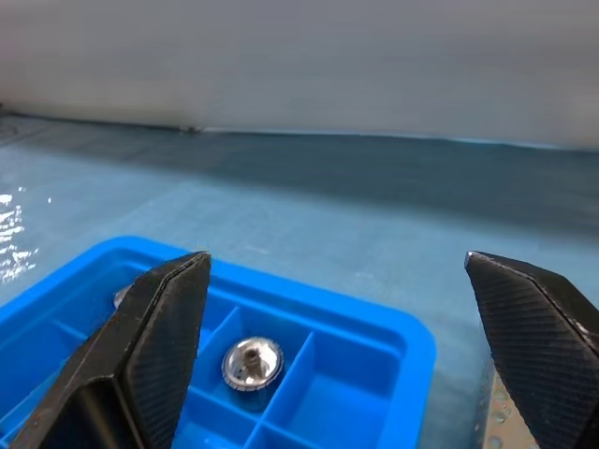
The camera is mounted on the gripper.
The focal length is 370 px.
What's the camera's distance to point (411, 131)? Answer: 50.9 cm
Tell me how far into the scene point (203, 132) sits, measured from the camera. Answer: 63.8 cm
What is the distance between the camera and point (378, 208)? Answer: 36.9 cm
Find the depth of point (593, 340). Answer: 6.1 cm
Please tell me the depth of point (223, 176) as seen from the camera. Answer: 47.6 cm
